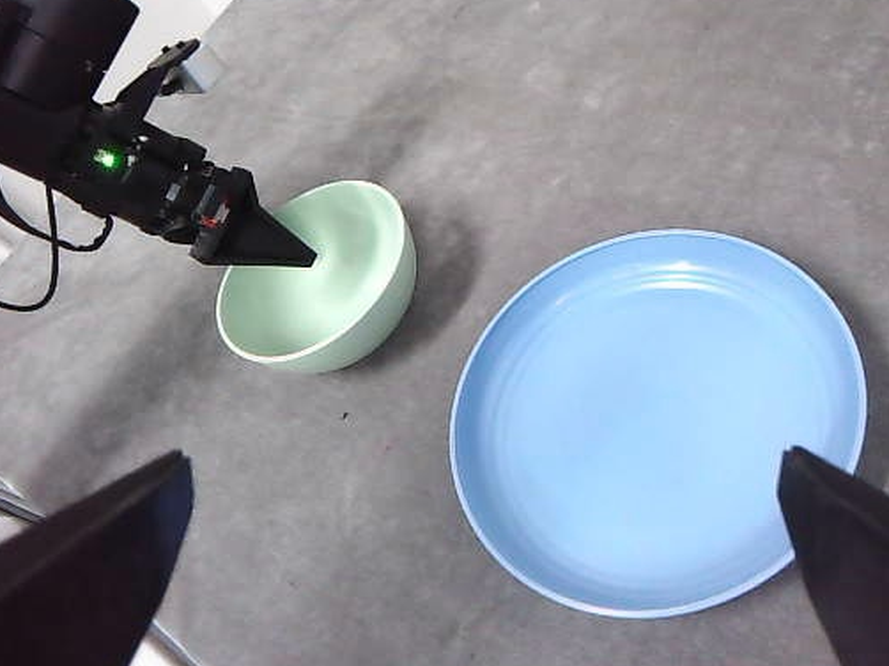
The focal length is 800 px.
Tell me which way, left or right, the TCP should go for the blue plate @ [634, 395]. Right.
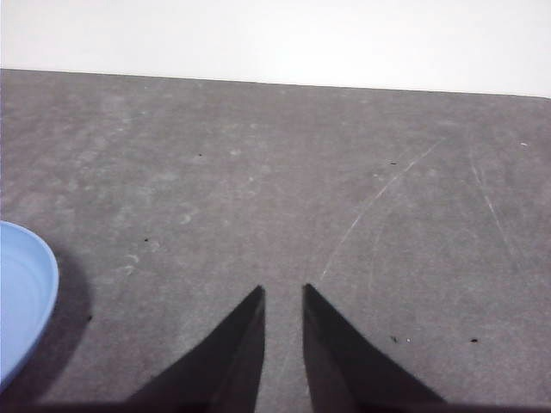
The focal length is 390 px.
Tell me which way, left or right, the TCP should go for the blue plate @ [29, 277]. Left.
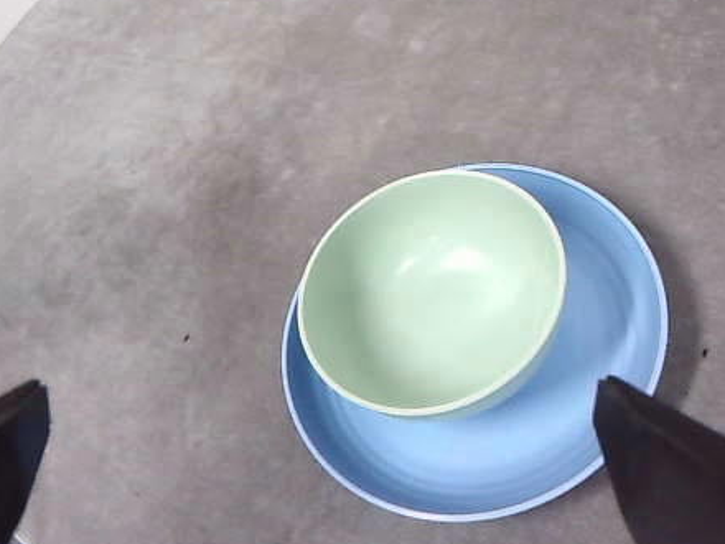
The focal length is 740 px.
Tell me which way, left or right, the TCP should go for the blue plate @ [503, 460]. Right.
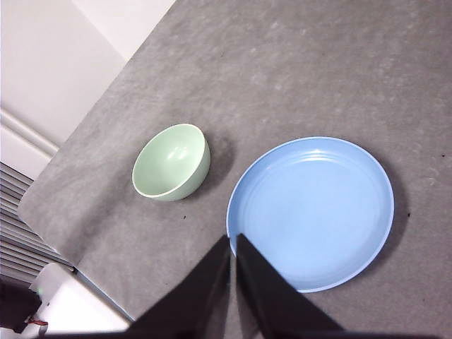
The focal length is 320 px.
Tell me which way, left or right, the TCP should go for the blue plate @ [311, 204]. Right.
